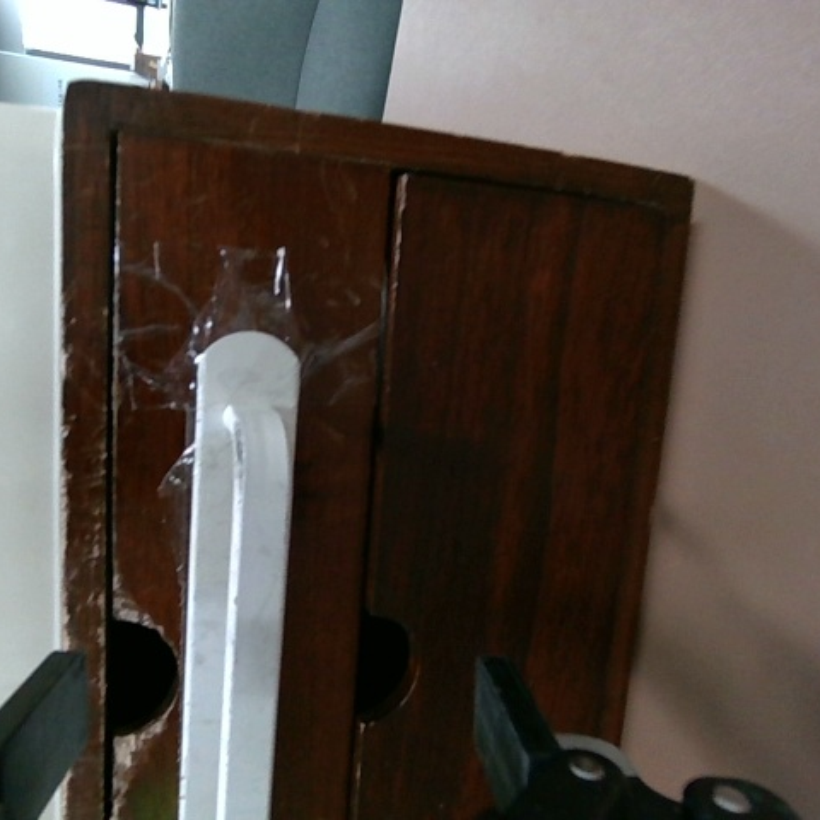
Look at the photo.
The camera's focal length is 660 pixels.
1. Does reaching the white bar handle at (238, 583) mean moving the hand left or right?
That's left.
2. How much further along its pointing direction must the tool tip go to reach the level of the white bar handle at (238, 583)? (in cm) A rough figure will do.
Approximately 1 cm.
